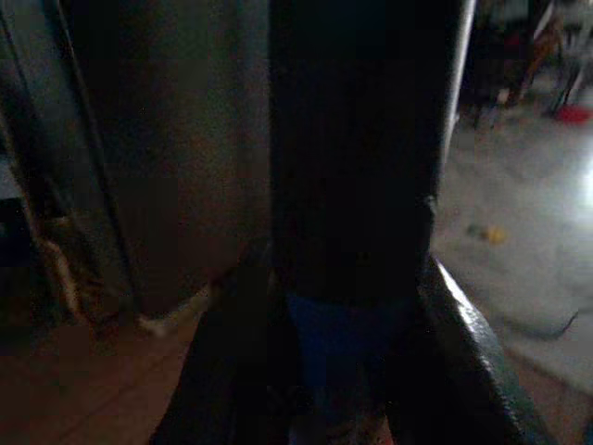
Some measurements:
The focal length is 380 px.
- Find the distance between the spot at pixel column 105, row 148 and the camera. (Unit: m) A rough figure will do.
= 0.75
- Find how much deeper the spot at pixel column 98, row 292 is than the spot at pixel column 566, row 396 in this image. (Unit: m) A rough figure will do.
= 0.15
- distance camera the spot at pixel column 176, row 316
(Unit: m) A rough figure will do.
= 1.01
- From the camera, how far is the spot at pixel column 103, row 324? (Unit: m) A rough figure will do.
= 0.99
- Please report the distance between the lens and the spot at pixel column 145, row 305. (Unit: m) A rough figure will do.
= 0.93
